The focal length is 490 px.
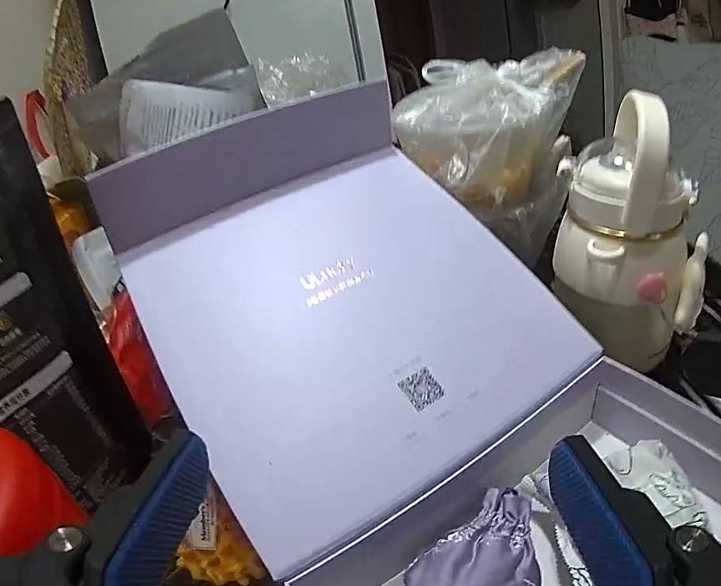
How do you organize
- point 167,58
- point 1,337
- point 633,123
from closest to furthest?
1. point 1,337
2. point 633,123
3. point 167,58

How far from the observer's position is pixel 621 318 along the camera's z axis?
281mm

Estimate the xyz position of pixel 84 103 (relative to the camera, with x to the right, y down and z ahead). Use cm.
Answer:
(-28.1, -19.3, 41.6)

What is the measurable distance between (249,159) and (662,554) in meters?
0.31

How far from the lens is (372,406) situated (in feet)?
0.79

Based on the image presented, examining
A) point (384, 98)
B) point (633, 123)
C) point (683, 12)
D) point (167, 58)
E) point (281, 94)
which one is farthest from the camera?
point (683, 12)

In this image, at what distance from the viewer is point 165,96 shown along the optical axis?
1.277 feet

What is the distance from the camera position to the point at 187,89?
0.39 m

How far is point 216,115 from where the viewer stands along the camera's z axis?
38.7 cm

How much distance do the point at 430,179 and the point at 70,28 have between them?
0.46 metres

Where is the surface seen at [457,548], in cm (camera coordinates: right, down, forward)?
(4.5, 12.1, 20.7)

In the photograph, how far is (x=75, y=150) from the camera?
446 millimetres

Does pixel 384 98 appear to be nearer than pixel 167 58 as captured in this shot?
Yes

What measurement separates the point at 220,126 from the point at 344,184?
0.312 ft

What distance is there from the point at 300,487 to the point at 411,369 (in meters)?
0.09

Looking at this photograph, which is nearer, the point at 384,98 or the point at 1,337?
the point at 1,337

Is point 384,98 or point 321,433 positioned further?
point 384,98

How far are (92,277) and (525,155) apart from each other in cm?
37.8

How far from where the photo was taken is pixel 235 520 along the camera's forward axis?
208mm

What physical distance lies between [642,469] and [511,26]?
3.04 metres

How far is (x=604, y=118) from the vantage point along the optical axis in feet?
5.89

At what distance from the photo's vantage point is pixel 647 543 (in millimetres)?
69

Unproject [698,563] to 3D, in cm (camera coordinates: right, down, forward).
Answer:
(5.8, 4.6, 6.0)
